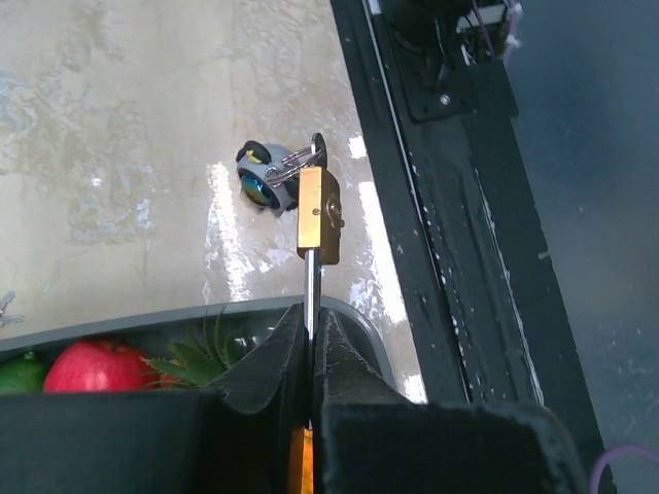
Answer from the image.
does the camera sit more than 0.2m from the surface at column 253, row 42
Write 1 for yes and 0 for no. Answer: 1
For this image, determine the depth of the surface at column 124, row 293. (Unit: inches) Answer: Depth: 14.6in.
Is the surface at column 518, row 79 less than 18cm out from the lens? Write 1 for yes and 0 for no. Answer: 0
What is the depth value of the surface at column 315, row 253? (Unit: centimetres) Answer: It's 12.2cm away.
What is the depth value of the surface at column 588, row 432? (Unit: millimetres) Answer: 372mm from the camera.
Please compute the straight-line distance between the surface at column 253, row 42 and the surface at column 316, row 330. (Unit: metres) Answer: Just about 0.392m.
